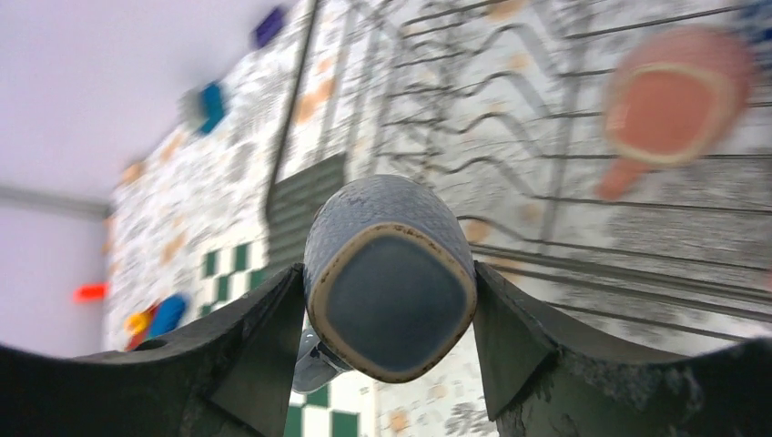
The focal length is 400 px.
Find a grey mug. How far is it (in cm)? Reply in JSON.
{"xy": [392, 305], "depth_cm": 11.1}
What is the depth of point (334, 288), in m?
0.109
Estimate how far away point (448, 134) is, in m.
0.359
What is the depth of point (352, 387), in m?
0.366
